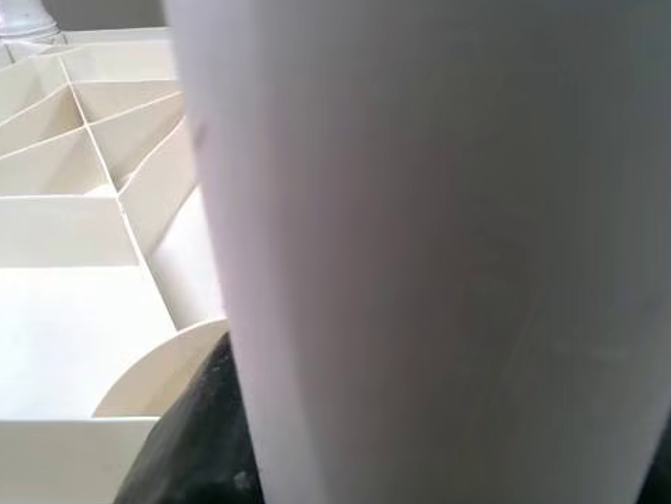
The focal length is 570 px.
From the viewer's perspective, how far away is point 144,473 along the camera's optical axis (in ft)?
0.198

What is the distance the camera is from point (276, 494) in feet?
0.196

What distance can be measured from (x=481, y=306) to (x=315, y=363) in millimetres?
18

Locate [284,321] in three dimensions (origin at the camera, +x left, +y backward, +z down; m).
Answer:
(0.005, -0.058, 0.007)

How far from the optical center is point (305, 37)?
0.046m

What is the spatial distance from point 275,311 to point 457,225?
2.1 centimetres

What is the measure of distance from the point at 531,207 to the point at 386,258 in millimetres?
13

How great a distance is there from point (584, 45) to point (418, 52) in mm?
12

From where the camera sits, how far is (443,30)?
42 mm

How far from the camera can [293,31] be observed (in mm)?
46

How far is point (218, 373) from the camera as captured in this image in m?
0.068

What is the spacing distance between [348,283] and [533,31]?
1.03 inches

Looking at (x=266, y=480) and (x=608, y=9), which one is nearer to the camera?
(x=608, y=9)

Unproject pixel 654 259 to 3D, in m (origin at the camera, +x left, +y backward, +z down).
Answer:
(-0.028, -0.048, 0.001)

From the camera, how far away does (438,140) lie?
0.045 m

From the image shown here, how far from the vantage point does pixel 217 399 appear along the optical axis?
65mm

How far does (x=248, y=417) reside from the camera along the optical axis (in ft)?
0.201

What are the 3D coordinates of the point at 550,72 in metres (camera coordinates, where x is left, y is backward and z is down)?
(-0.016, -0.042, -0.014)
